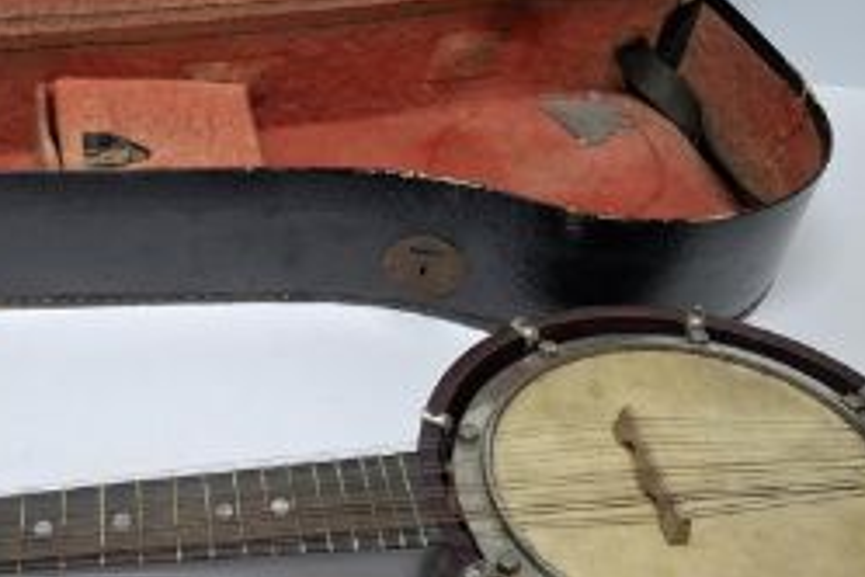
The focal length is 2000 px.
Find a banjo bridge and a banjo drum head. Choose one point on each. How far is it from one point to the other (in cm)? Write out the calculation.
Banjo bridge: pixel (651, 477), depth ≈ 76.9 cm
Banjo drum head: pixel (699, 509), depth ≈ 76.6 cm
Difference across the image ≈ 2.1 cm
Depth difference = 76.9 - 76.6 = 0.3 cm
Total distance = √(difference across the image² + depth difference²) = √(2.1² + 0.3²) = 2.1 cm
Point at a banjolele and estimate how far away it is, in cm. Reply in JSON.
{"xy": [505, 530], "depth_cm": 75.7}
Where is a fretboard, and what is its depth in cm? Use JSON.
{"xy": [137, 526], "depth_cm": 77.0}
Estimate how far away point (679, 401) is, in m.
0.810
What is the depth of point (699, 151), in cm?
102.7
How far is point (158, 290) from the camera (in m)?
0.963
